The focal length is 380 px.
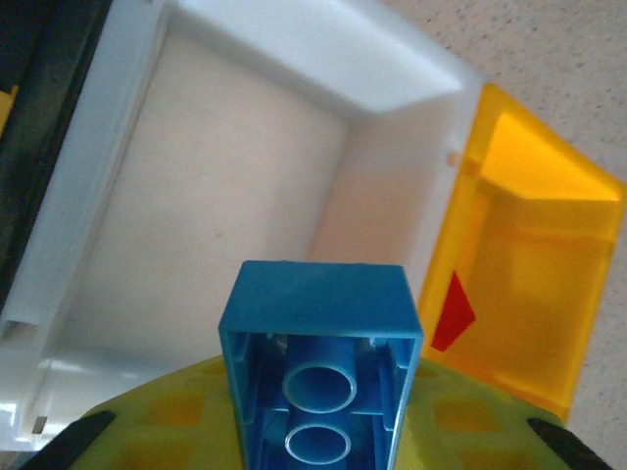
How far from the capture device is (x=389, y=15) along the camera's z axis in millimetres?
131

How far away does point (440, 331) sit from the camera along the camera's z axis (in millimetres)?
221

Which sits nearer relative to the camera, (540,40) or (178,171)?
(178,171)

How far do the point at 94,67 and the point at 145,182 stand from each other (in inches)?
3.30

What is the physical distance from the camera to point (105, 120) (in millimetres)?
91

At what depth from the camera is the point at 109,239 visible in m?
0.16

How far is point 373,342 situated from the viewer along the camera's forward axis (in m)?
0.07

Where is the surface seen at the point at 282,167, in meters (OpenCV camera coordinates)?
(-0.016, -0.034, 0.195)

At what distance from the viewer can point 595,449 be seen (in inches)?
14.11

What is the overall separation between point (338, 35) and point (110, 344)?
160 mm

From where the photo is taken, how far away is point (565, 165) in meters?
0.18

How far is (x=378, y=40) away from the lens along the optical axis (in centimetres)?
13.5

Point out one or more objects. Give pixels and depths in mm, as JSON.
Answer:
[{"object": "yellow bin", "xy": [529, 166], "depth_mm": 190}, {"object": "blue brick", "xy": [318, 362], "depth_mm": 64}, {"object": "black bin", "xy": [34, 127], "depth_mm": 87}, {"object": "white bin", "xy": [294, 49], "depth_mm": 156}]

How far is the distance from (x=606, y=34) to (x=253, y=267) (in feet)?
1.24

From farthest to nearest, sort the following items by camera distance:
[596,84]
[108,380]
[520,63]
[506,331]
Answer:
[596,84], [520,63], [506,331], [108,380]

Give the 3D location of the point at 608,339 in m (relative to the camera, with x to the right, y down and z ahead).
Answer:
(0.275, 0.098, 0.351)

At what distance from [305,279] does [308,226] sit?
0.13 metres

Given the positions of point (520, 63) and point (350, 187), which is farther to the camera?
point (520, 63)
